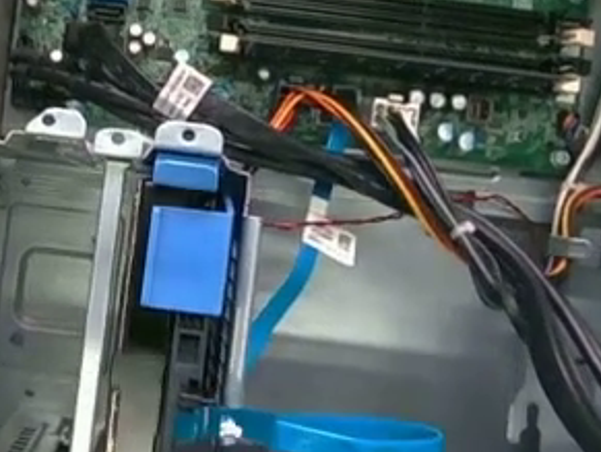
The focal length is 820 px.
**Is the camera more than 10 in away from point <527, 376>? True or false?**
True.

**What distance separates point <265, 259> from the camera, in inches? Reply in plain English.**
14.4 in from the camera.

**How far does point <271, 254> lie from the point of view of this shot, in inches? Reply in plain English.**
About 14.5 in from the camera.

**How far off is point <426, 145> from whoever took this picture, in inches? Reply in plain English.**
14.3 in or so.

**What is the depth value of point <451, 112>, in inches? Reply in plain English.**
Depth: 14.2 in.

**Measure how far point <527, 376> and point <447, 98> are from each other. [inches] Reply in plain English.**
4.6 in or so.

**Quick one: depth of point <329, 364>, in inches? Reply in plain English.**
I'd say 14.9 in.

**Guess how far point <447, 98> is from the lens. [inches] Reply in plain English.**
Depth: 14.2 in.

